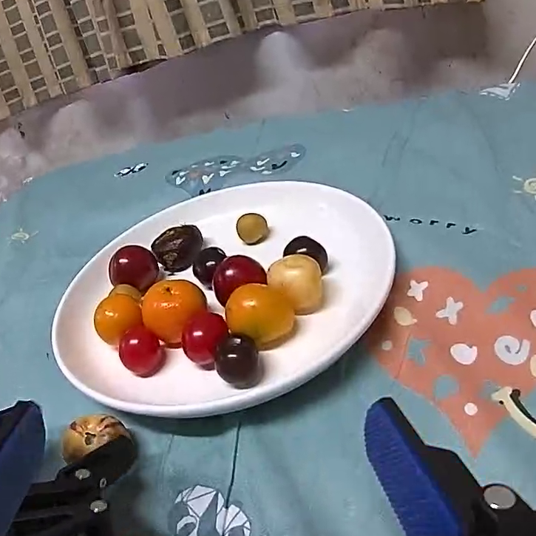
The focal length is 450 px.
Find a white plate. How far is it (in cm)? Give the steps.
Pixel: (355, 236)
Edges: (59, 367), (389, 235)
Apparent size = √((389 - 59)² + (367 - 235)²) = 355 px
Actual size ≈ 24.4 cm
Distance from the camera = focal length · actual size / apparent size = 450 · 24.4 / 355 = 30.9 cm
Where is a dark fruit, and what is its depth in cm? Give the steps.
Pixel: (236, 355)
Edges: (214, 361), (260, 361)
Apparent size = 260 - 214 = 46 px
Actual size ≈ 2.6 cm
Distance from the camera = focal length · actual size / apparent size = 450 · 2.6 / 46 = 25.4 cm
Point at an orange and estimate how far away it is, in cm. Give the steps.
Pixel: (170, 302)
Edges: (152, 332), (190, 282)
Apparent size = √((190 - 152)² + (332 - 282)²) = 63 px
Actual size ≈ 4.2 cm
Distance from the camera = focal length · actual size / apparent size = 450 · 4.2 / 63 = 30.0 cm
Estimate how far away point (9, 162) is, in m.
1.33
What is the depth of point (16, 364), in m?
0.36
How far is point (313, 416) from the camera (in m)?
0.24
